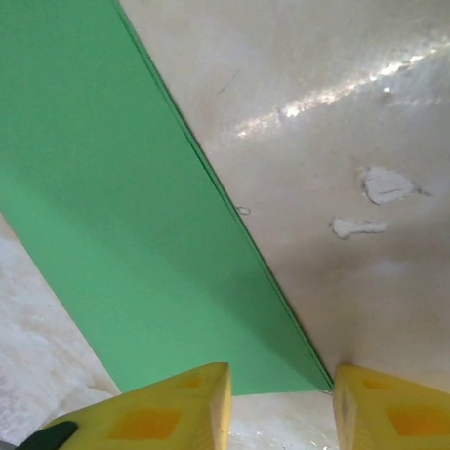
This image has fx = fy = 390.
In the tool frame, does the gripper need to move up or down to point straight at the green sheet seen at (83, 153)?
up
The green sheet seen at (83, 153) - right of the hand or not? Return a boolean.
false
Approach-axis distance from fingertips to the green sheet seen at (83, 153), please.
0.032 meters
